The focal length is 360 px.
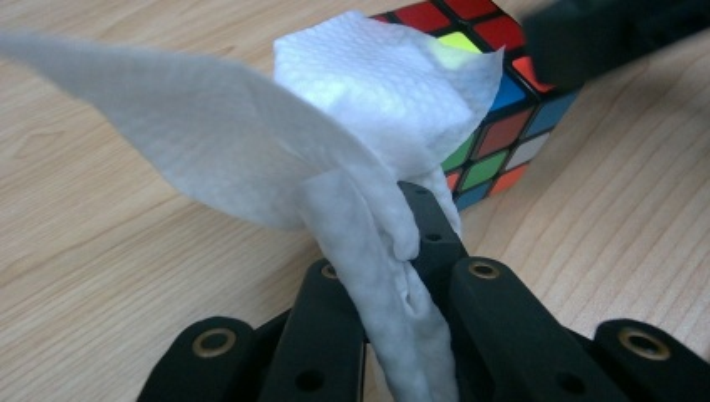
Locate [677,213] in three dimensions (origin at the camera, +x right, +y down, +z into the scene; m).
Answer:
(0.132, 0.005, 0.148)

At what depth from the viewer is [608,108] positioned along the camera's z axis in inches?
6.97

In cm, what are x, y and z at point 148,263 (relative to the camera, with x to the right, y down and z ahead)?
(-7.7, 2.3, 13.5)

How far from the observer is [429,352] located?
2.83 inches

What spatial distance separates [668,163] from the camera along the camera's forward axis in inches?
6.32

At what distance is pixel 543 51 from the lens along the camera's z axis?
7.7 centimetres

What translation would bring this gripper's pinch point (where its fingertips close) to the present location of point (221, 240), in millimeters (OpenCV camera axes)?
(-61, 13, 29)

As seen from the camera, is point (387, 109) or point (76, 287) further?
point (76, 287)

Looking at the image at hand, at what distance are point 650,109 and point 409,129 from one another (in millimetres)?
165

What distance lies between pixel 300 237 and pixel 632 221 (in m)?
0.133

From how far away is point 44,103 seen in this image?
6.94 inches

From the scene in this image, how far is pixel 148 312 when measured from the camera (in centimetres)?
12.6

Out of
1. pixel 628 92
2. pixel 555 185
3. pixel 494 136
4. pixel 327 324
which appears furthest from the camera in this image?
pixel 628 92

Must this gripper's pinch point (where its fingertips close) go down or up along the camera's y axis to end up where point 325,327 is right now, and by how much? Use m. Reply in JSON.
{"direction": "down", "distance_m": 0.019}

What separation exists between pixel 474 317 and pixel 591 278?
0.097 m

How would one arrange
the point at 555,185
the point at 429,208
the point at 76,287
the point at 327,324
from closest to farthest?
1. the point at 327,324
2. the point at 429,208
3. the point at 76,287
4. the point at 555,185

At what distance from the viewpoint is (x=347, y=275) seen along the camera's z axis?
67 mm

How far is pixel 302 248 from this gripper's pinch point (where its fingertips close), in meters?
0.043

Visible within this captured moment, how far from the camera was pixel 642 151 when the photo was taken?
164 mm

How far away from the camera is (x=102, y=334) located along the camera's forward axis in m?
0.122

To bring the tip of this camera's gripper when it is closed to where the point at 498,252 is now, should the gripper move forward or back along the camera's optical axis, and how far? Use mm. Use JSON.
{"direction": "forward", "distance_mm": 27}

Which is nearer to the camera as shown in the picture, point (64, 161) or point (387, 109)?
point (387, 109)

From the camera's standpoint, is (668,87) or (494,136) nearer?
(494,136)

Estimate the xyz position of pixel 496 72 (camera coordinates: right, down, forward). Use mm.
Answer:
(40, -36, 102)

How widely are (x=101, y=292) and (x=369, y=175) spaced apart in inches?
4.52

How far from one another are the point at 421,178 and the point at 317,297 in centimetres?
4.3
